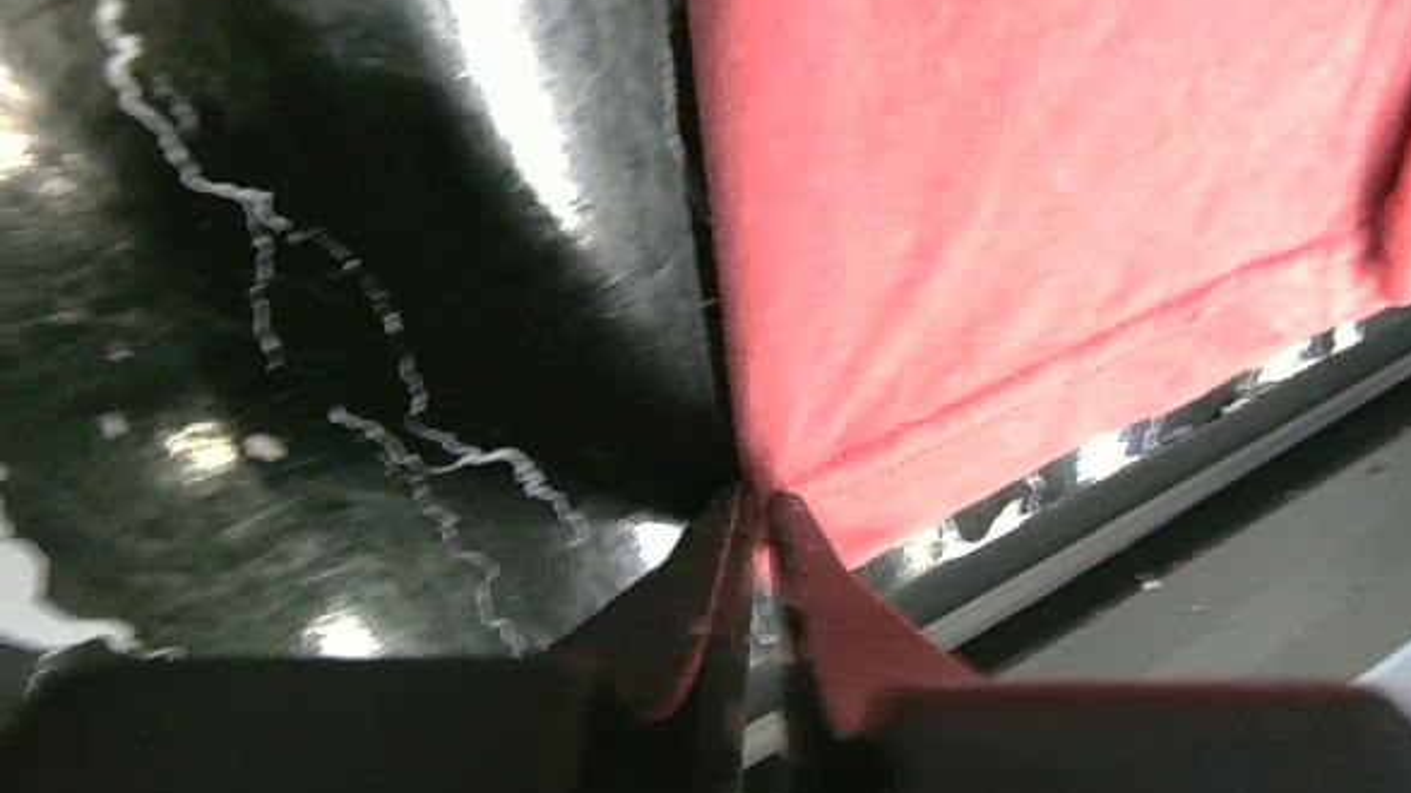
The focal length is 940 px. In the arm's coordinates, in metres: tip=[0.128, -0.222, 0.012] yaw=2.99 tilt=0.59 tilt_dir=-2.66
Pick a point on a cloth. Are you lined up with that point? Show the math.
Cloth: at (1092, 106)
Spot straight below the gripper: (760, 514)
Gap right in the picture ≈ 0.055 m
Gap up in the picture ≈ 0.059 m
Picture right, in the arm's axes = (cos(yaw), sin(yaw)) = (cos(2.99), sin(2.99)) = (-0.989, 0.151)
Picture up, in the arm's axes = (-sin(yaw), cos(yaw)) = (-0.151, -0.989)
Move = gap right * picture right + gap up * picture up = 0.055 * (-0.989, 0.151) + 0.059 * (-0.151, -0.989) = (-0.063, -0.050) m
Target = tip + move = (0.128, -0.222) + (-0.063, -0.050) = (0.065, -0.272) m
Distance to move = sqrt((-0.063)^2 + (-0.050)^2) = 0.080 m
Lined up (within 0.02 m)? 0.080 >= 0.02, so no
